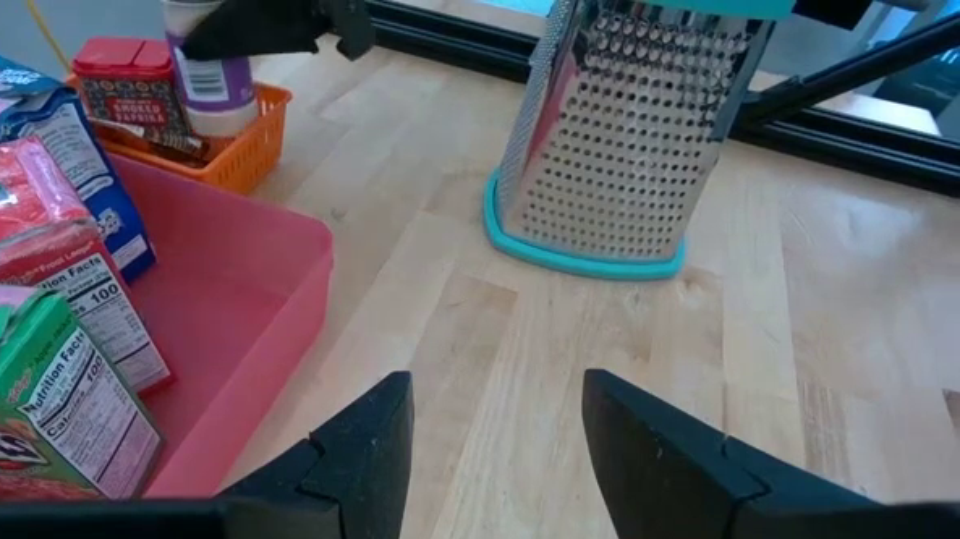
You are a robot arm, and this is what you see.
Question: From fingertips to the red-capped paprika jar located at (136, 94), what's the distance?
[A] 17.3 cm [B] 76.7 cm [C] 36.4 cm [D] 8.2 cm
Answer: C

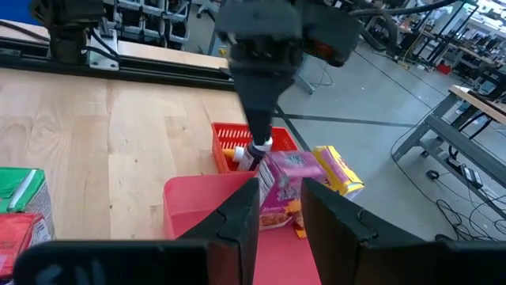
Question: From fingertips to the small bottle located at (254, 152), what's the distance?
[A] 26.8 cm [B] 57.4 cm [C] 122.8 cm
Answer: A

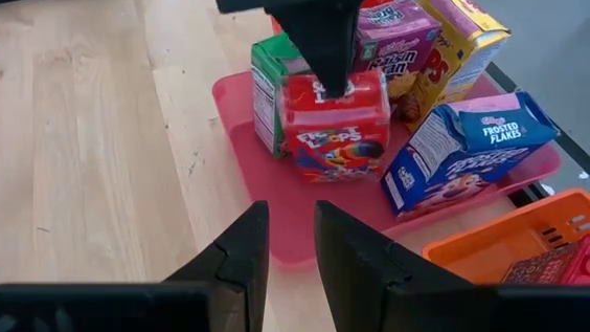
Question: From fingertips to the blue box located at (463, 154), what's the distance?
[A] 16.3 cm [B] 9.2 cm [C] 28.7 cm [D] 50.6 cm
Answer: A

